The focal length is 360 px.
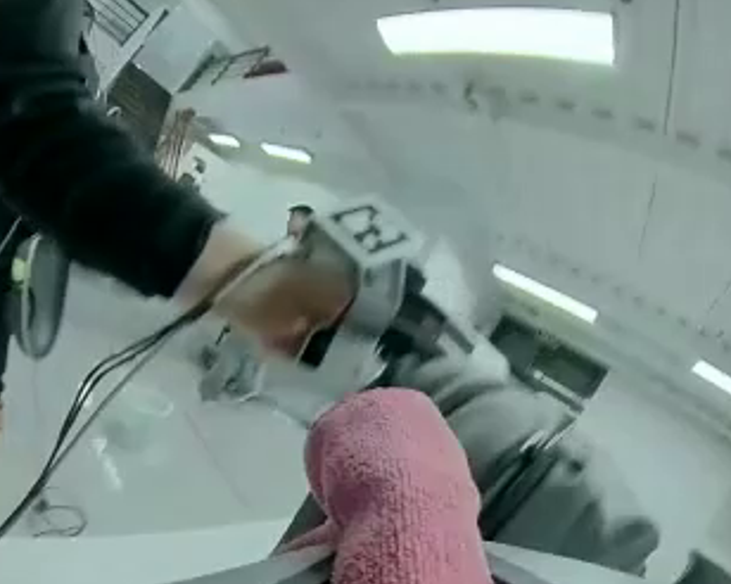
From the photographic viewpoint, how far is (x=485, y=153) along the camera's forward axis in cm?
297.3

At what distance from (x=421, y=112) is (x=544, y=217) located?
1.481 meters

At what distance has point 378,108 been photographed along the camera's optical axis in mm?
2978

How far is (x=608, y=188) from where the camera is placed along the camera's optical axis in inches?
88.53

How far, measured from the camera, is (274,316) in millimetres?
235

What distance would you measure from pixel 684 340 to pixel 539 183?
209.7 centimetres

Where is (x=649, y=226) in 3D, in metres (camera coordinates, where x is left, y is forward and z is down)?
(-2.041, 2.198, -0.571)

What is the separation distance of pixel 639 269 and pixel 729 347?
1.193 meters

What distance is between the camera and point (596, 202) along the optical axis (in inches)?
96.86

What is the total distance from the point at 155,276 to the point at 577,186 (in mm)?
2961

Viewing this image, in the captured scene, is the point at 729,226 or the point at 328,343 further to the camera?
the point at 729,226

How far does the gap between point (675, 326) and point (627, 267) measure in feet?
2.831

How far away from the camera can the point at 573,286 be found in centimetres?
352.4

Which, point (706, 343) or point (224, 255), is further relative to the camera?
point (706, 343)

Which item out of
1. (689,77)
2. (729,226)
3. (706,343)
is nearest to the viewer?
(689,77)

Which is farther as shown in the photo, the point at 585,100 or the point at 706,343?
the point at 706,343

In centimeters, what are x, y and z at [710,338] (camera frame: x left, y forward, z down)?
(-321.4, 247.1, 27.9)

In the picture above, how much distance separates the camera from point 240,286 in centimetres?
23.9

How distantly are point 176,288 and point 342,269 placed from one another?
0.115m

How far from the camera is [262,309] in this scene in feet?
0.775

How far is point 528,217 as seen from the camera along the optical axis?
3.373m

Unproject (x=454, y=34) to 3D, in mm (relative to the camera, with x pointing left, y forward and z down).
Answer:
(-385, 1561, -1245)

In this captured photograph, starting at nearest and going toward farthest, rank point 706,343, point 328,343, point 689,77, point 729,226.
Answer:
1. point 328,343
2. point 689,77
3. point 729,226
4. point 706,343
